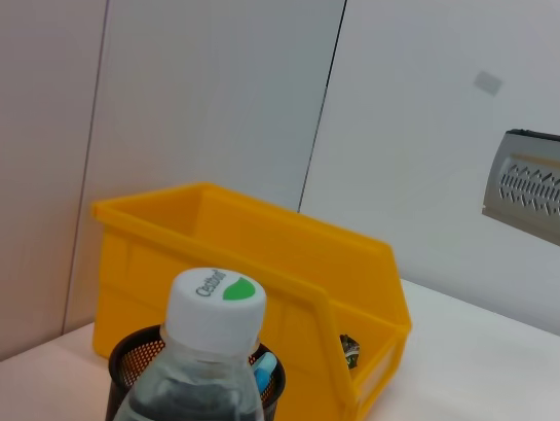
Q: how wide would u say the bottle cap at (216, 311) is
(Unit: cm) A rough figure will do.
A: 3
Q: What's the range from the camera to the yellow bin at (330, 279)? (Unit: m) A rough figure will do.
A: 0.53
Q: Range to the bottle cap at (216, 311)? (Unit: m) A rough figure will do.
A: 0.20
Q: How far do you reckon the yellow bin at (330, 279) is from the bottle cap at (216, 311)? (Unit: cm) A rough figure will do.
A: 34
